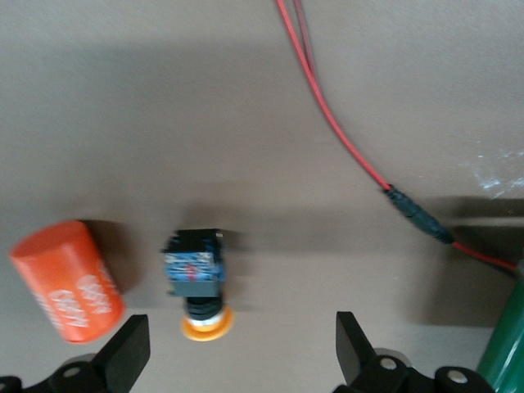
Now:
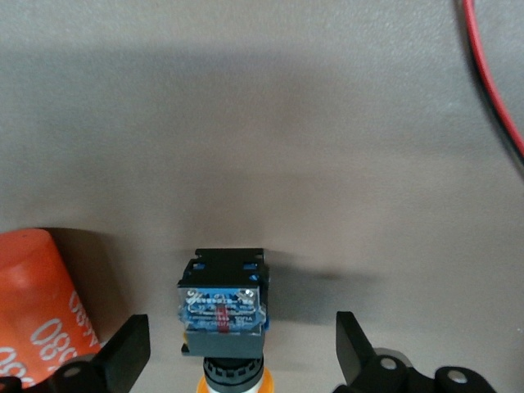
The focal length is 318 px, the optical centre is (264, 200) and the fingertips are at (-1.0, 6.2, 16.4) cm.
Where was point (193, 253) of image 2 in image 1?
[172, 232]
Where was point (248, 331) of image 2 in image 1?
[207, 279]
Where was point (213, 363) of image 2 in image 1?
[189, 300]
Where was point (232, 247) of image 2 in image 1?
[196, 228]
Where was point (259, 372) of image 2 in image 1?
[219, 307]
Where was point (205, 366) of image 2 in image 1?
[185, 303]
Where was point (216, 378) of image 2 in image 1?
[192, 310]
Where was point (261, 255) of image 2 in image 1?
[214, 233]
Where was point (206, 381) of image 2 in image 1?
[187, 314]
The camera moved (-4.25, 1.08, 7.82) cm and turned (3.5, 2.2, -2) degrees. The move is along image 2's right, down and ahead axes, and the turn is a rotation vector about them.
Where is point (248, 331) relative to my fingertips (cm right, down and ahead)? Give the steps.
Match in image 1: (207, 279)
Lens distortion: small
Without the rotation = (207, 279) rotated by (-3.5, -2.2, 2) degrees = (190, 298)
Parallax in x = 190 - 248 = -58 px
Pixels from centre = 190 - 264 = -74 px
Depth = (focal length · move right - pixels from centre · move ahead) / parallax = (318 · (-4.25) - (-74) · 7.82) / (-58) = (-1351.5 - (-578.68)) / (-58) = -772.82 / (-58) = 13.3 cm
Right of the camera = (x - centre x) · depth / focal length = (248 - 264) · 13.3 / 318 = -0.7 cm
Down from the camera = (y - centre y) · depth / focal length = (331 - 200) · 13.3 / 318 = 5.5 cm
From the fingertips = (right, down, depth) - fingertips = (-0.7, 5.5, 13.3) - (-1.0, 6.2, 16.4) = (0.3, -0.7, -3.1) cm
Between the fingers? maybe
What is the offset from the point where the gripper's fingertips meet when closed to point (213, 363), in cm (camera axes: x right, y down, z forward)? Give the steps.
Match in image 1: (189, 300)
Lens distortion: small
Without the rotation = (189, 300) rotated by (-3.5, -2.2, 2) degrees = (170, 320)
Parallax in x = 170 - 213 = -43 px
Pixels from centre = 170 - 264 = -94 px
Depth = (focal length · move right - pixels from centre · move ahead) / parallax = (318 · (-4.25) - (-94) · 7.82) / (-43) = (-1351.5 - (-735.08)) / (-43) = -616.42 / (-43) = 14.3 cm
Right of the camera = (x - centre x) · depth / focal length = (213 - 264) · 14.3 / 318 = -2.3 cm
Down from the camera = (y - centre y) · depth / focal length = (363 - 200) · 14.3 / 318 = 7.3 cm
From the fingertips = (right, down, depth) - fingertips = (-2.3, 7.3, 14.3) - (-1.0, 6.2, 16.4) = (-1.3, 1.1, -2.1) cm
Between the fingers? yes
